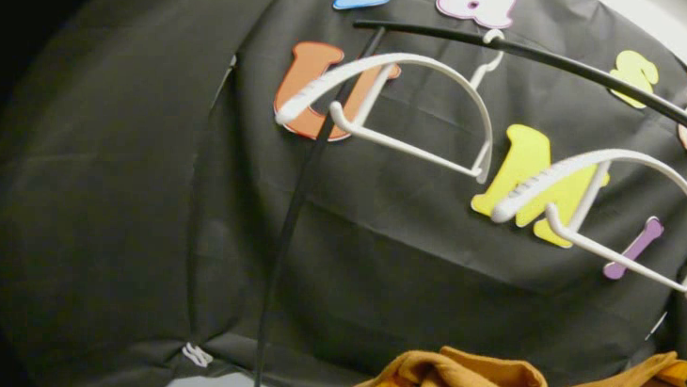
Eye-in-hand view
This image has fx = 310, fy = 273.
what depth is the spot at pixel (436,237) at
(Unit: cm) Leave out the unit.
71.4
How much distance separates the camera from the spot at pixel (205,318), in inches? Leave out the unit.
35.4
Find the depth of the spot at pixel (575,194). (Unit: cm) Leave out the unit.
60.1
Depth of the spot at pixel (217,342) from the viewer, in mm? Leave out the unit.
952
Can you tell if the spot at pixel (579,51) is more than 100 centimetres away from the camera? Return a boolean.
false
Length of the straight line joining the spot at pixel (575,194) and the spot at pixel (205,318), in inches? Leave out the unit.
48.0
